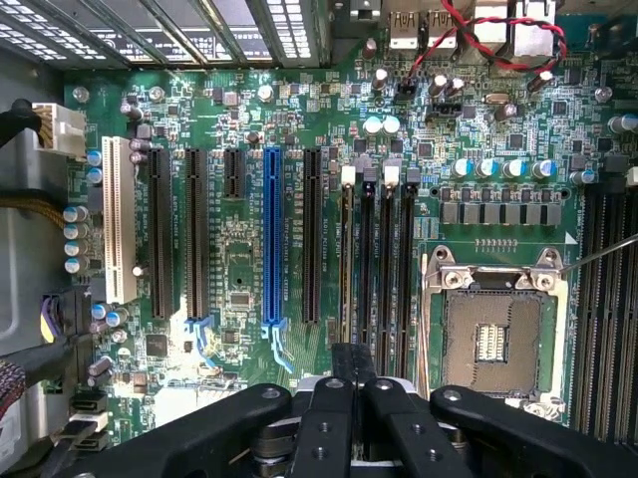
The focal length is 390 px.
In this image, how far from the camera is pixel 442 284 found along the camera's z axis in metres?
0.198

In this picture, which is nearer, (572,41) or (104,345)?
(572,41)

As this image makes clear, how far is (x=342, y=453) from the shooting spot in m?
0.076

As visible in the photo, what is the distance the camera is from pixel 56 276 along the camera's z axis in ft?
0.684

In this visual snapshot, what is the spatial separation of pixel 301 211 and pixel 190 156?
0.062 m

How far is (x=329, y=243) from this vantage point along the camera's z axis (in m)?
0.206

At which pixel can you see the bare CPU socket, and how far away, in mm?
(488, 338), 204 mm

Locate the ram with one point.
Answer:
(345, 270)

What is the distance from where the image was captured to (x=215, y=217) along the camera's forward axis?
208 mm

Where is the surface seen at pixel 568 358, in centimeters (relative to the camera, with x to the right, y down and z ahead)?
(13.2, 6.1, 20.5)

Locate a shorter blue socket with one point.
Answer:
(273,239)

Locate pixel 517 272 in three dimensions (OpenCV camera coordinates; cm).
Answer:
(10.2, 1.5, 20.0)

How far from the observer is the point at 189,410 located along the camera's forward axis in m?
0.215

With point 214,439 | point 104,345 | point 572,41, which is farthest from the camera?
point 104,345

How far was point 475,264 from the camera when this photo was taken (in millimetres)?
202

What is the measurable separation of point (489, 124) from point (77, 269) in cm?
22.6

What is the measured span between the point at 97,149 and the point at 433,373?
21.4 cm

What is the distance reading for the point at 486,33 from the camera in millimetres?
167

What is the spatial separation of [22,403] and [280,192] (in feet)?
0.560

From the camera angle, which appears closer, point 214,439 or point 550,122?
point 214,439
